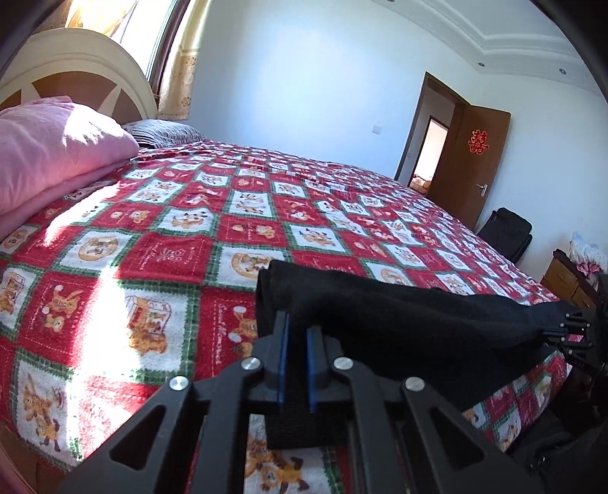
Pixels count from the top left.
With the red checked blanket located at <171, 251> set to zero depth, the brown door located at <471, 163> sits at 188.1 cm.
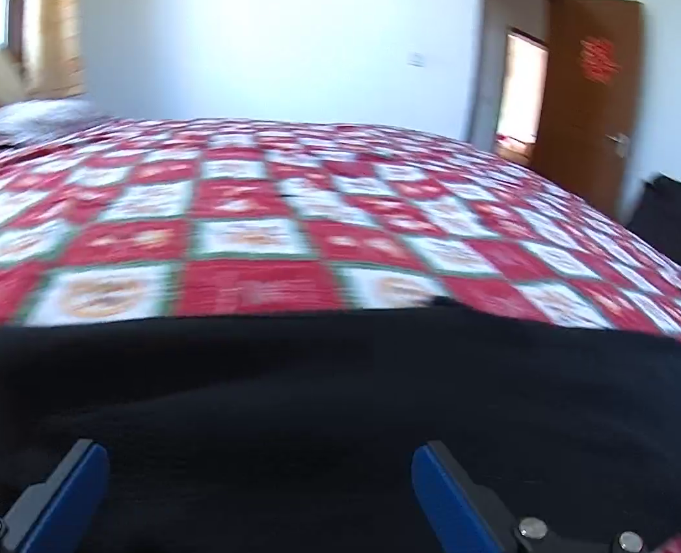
With pixel <360, 359> set to zero depth, the checked bedspread located at <244, 229> sits at 15.3 cm.
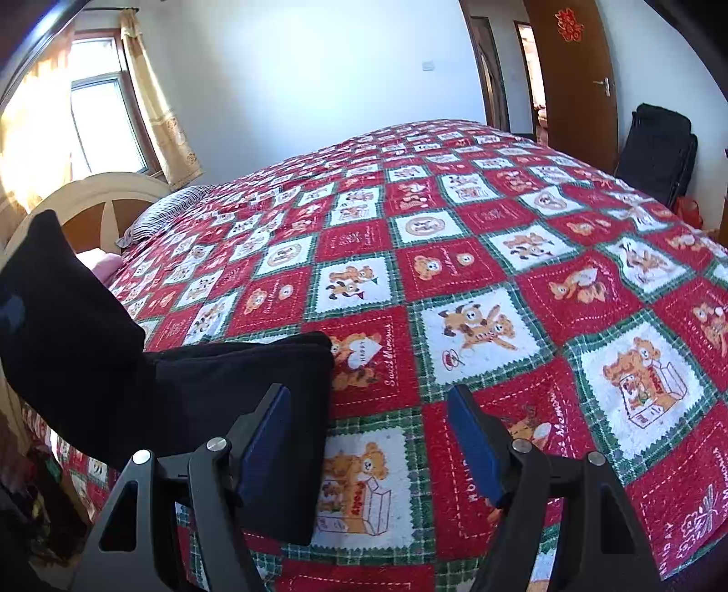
With the pants located at <218, 401> set to zero depth, pixel <224, 109> sits at 150.4 cm.
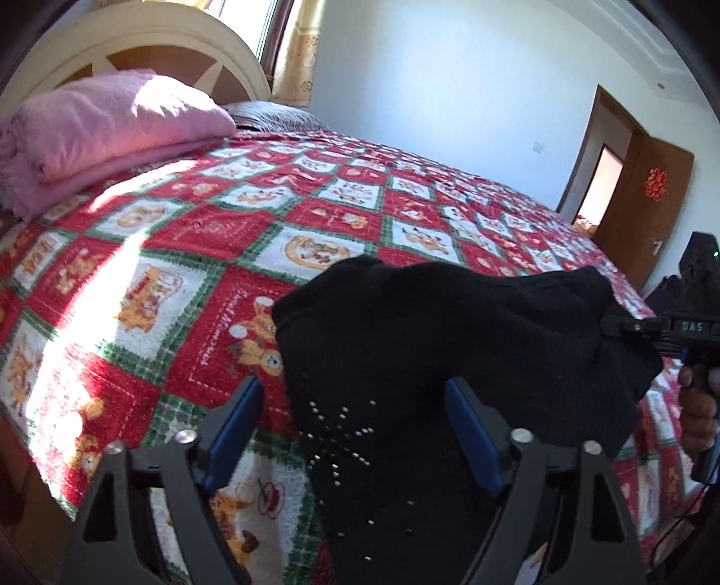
With the black pants located at <404, 343> set to zero depth, pixel <504, 199> sits at 74.2 cm.
